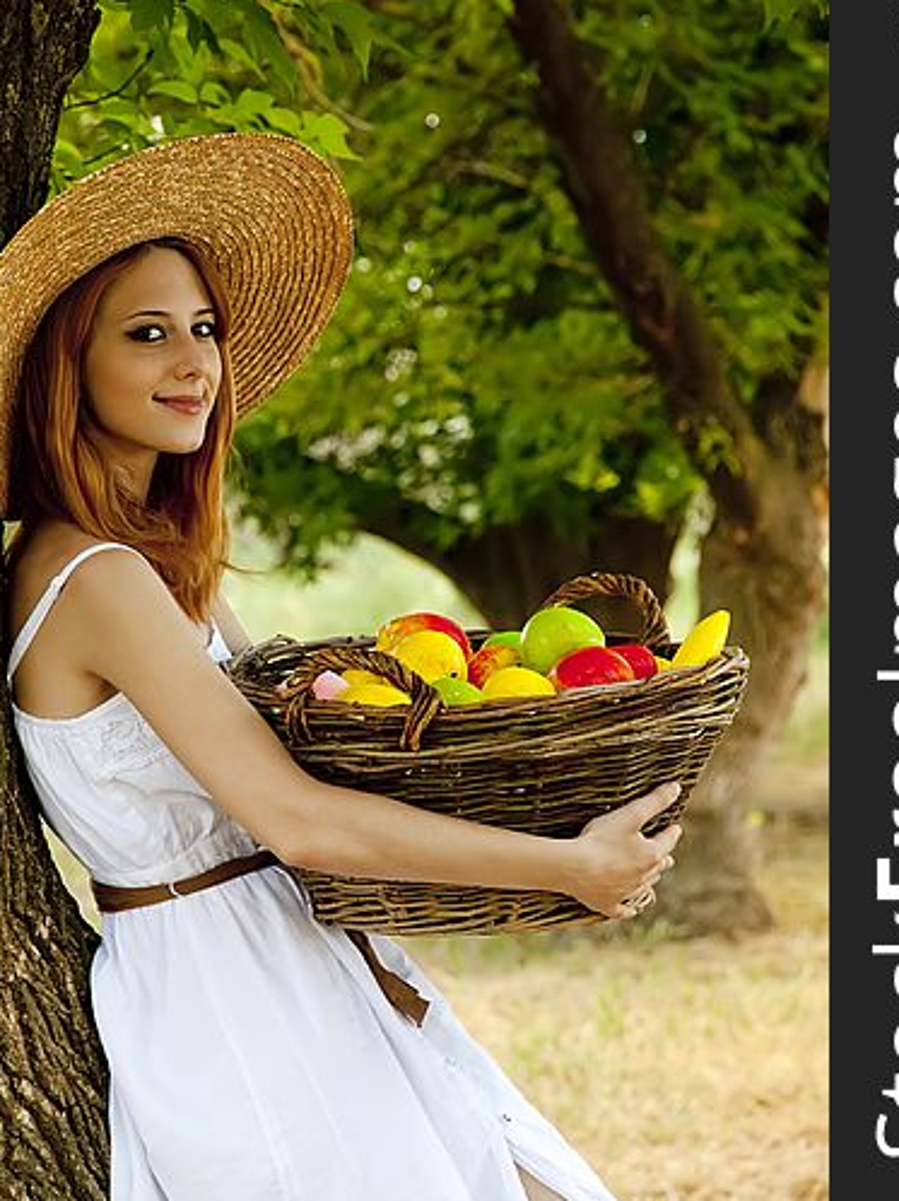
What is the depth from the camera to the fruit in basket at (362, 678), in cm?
255.7
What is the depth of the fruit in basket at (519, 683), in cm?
257.0
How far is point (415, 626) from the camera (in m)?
2.781
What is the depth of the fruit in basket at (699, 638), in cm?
272.9
